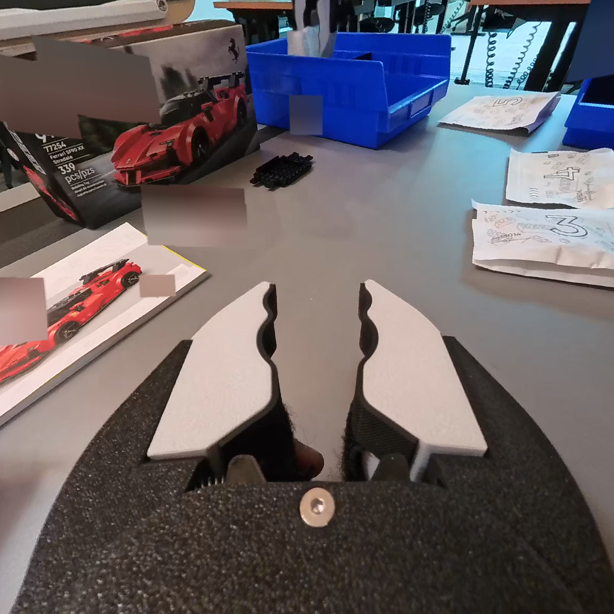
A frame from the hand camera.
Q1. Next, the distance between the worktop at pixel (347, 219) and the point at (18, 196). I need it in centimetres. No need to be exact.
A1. 44 cm

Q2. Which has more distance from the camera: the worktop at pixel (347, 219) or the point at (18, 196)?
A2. the point at (18, 196)

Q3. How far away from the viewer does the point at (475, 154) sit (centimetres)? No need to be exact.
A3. 39 cm

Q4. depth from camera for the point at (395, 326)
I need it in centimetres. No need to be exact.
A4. 10 cm

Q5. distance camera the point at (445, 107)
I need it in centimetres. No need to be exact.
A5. 52 cm

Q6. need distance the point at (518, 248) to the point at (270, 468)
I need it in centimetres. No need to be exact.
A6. 25 cm

